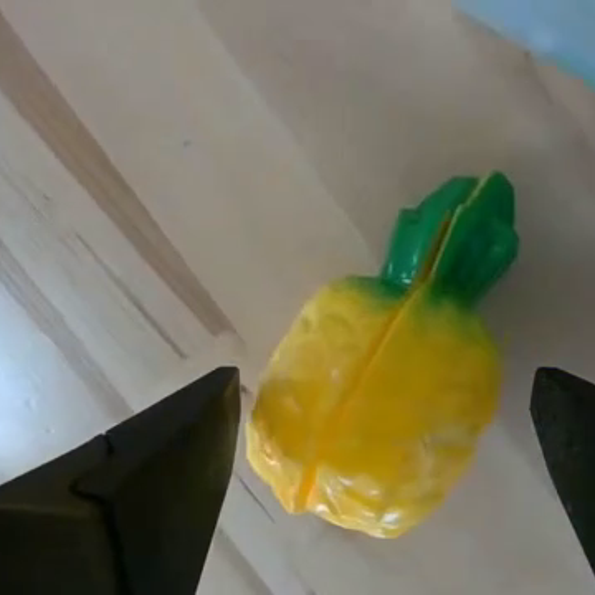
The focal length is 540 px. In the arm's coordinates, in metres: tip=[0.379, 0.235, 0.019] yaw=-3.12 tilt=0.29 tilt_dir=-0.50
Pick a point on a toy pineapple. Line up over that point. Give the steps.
Toy pineapple: at (380, 382)
Spot straight below the gripper: (398, 396)
Error right in the picture ~ -0.001 m
Error up in the picture ~ 0.007 m
Picture right, in the arm's axes = (cos(yaw), sin(yaw)) = (cos(-3.12), sin(-3.12)) = (-1.000, -0.022)
Picture up, in the arm's axes = (-sin(yaw), cos(yaw)) = (0.022, -1.000)
Move = error right * picture right + error up * picture up = -0.001 * (-1.000, -0.022) + 0.007 * (0.022, -1.000) = (0.001, -0.007) m
Goal = tip + move = (0.379, 0.235) + (0.001, -0.007) = (0.380, 0.228) m
Distance to move = sqrt(0.001**2 + (-0.007)**2) = 0.007 m
Lined up before the move (within 0.02 m)? 0.007 < 0.02, so yes
